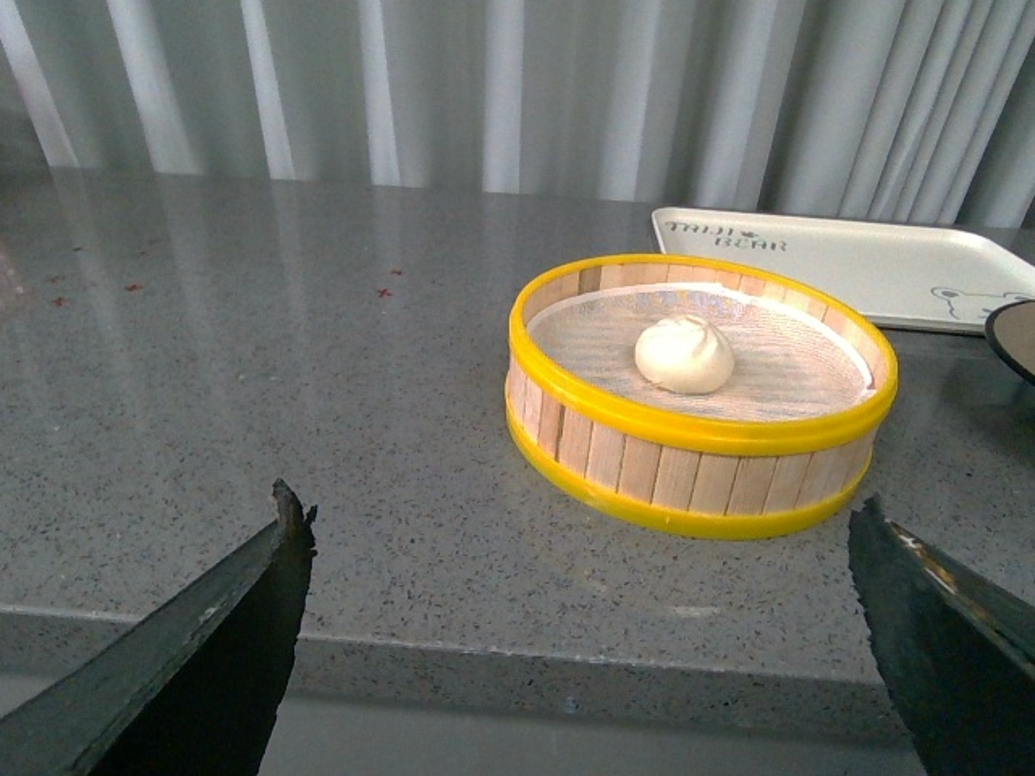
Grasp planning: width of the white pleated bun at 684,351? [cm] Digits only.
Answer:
5.6
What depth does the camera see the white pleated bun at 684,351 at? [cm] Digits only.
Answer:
36.4
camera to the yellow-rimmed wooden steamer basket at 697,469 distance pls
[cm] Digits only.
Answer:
29.5
